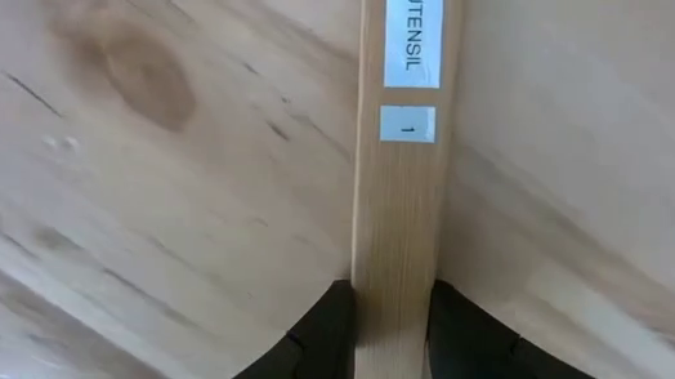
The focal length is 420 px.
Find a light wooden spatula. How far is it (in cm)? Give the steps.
Location: (397, 232)
Opposite edges: (353, 229), (437, 233)
Apparent size = √((437 - 353)² + (233 - 229)²) = 84 px
Real size ≈ 1.6 cm
Distance = focal length × real size / apparent size = 420 × 1.6 / 84 = 8.0 cm
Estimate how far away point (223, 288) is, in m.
0.083
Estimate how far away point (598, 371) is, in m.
0.099
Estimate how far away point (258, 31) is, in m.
0.077
